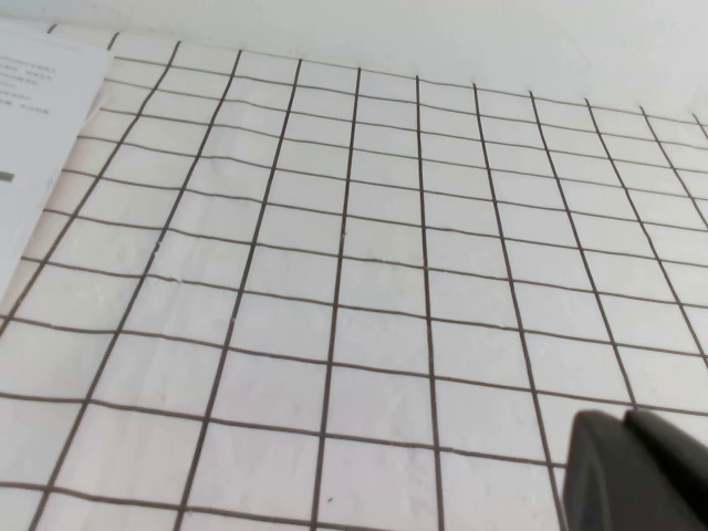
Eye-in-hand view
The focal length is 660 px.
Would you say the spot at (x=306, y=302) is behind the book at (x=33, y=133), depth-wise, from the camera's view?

No

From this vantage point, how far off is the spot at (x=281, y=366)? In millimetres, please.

307

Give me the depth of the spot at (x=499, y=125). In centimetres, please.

52.3

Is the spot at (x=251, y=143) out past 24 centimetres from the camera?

Yes

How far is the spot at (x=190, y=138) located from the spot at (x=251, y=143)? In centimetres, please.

4.0

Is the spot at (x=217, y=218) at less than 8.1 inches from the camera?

No

